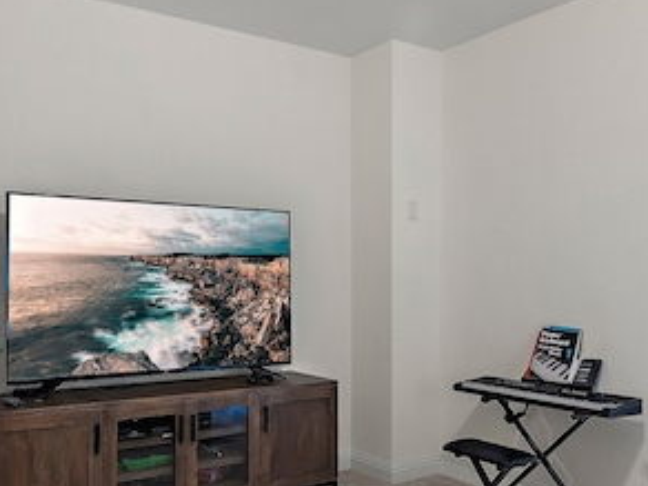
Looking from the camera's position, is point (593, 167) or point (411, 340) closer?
point (593, 167)

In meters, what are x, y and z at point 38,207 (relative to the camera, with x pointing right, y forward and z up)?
(-1.35, 3.37, 0.16)

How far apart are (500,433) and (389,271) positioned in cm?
116

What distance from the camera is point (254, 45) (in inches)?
175

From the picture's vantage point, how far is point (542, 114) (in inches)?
161

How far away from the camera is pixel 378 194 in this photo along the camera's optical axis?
459cm

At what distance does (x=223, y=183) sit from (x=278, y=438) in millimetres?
1522

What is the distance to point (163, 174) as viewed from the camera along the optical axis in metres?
4.03

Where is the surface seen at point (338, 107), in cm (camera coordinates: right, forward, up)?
(9, 480, 88)

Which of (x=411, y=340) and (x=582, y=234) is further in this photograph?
(x=411, y=340)

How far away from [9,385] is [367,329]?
2.20 metres

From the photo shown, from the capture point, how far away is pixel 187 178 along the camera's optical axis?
4120mm

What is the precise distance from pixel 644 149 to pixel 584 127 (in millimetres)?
367

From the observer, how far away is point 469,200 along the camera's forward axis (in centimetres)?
451

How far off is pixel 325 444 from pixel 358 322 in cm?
100

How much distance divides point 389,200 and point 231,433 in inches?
68.9

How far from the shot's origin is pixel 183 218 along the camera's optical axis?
382cm

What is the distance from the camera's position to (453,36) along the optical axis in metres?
4.48

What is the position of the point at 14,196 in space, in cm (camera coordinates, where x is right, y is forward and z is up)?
(-144, 330, 21)

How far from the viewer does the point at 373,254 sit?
4605mm
